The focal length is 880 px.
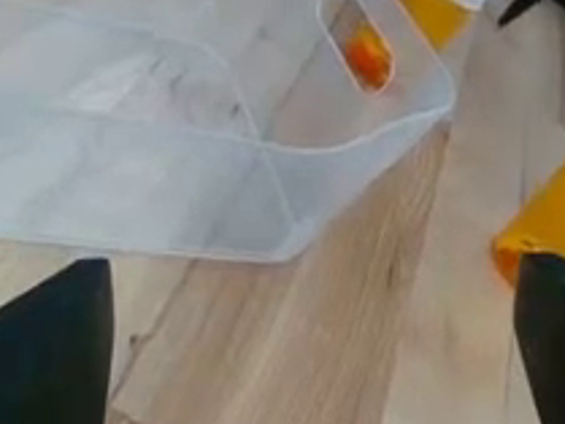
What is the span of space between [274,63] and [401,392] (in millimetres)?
173

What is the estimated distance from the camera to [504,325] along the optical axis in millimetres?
352

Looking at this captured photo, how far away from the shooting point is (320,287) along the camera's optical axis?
311 millimetres

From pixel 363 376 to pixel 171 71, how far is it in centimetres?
14.7

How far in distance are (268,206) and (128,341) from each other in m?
0.060

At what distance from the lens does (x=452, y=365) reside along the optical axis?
31.9 centimetres

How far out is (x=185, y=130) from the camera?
0.768 ft

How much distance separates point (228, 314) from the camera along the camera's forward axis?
27.9 centimetres

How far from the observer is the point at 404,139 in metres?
0.263

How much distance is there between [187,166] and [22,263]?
5.5cm

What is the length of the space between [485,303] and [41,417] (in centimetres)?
29.4

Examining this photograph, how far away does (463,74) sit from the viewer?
0.504 metres

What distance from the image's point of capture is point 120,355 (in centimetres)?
24.7

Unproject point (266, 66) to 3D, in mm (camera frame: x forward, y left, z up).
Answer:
(398, 8, 67)

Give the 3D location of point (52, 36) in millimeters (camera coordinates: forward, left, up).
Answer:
(331, 89, 68)

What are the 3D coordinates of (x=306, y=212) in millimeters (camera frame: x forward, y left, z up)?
(282, -7, 0)

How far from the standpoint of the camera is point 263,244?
296 millimetres
